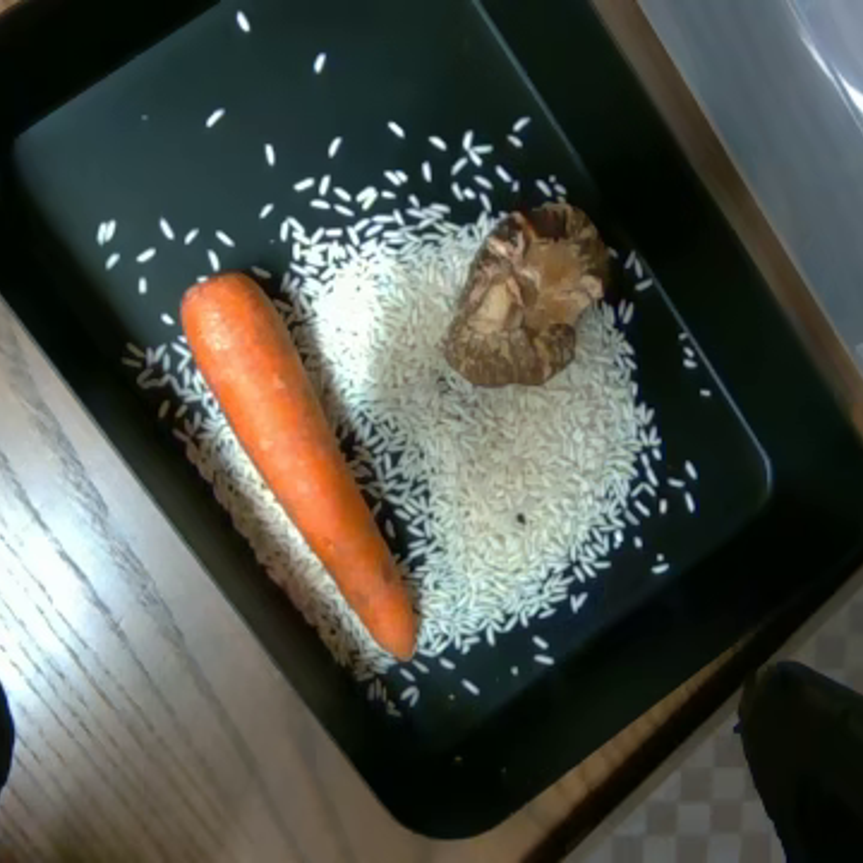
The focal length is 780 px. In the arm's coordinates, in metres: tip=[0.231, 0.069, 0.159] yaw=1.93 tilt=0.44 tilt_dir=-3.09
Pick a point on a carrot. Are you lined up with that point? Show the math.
Carrot: at (238, 334)
Spot straight below the gripper: (308, 523)
Offset right in the image ≈ -0.020 m
Offset up in the image ≈ 0.057 m
Image right, in the arm's axes = (cos(yaw), sin(yaw)) = (cos(1.93), sin(1.93)) = (-0.352, 0.936)
Image up, in the arm's axes = (-sin(yaw), cos(yaw)) = (-0.936, -0.352)
Move = offset right × image right + offset up × image up = -0.020 × (-0.352, 0.936) + 0.057 × (-0.936, -0.352) = (-0.046, -0.039) m
New position = tip + move = (0.231, 0.069) + (-0.046, -0.039) = (0.185, 0.030) m
Length of the move = √((-0.046)² + (-0.039)²) = 0.060 m
Lined up (within 0.02 m)? 0.060 ≥ 0.02, so no
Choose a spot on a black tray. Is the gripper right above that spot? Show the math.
Black tray: at (56, 142)
Spot straight below the gripper: (308, 523)
Offset right in the image ≈ -0.079 m
Offset up in the image ≈ 0.118 m
Image right, in the arm's axes = (cos(yaw), sin(yaw)) = (cos(1.93), sin(1.93)) = (-0.352, 0.936)
Image up, in the arm's axes = (-sin(yaw), cos(yaw)) = (-0.936, -0.352)
Move = offset right × image right + offset up × image up = -0.079 × (-0.352, 0.936) + 0.118 × (-0.936, -0.352) = (-0.083, -0.115) m
New position = tip + move = (0.231, 0.069) + (-0.083, -0.115) = (0.148, -0.046) m
Length of the move = √((-0.083)² + (-0.115)²) = 0.142 m
Lined up (within 0.02 m)? 0.142 ≥ 0.02, so no
